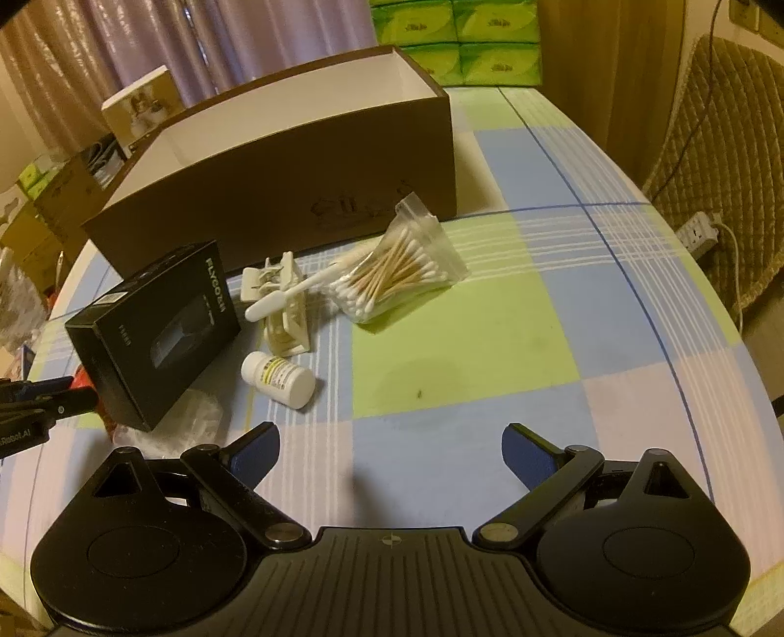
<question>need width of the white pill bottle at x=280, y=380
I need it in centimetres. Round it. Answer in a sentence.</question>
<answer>The breadth of the white pill bottle at x=280, y=380 is about 3 centimetres.</answer>
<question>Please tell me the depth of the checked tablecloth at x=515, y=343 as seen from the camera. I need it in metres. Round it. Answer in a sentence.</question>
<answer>Measured from the camera, the checked tablecloth at x=515, y=343 is 0.24 metres away.</answer>
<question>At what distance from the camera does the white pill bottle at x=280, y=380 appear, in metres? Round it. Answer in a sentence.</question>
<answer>The distance between the lens and the white pill bottle at x=280, y=380 is 0.22 metres.</answer>
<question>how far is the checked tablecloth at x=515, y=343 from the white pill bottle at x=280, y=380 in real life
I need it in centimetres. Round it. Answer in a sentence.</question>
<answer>The distance separating the white pill bottle at x=280, y=380 and the checked tablecloth at x=515, y=343 is roughly 16 centimetres.</answer>
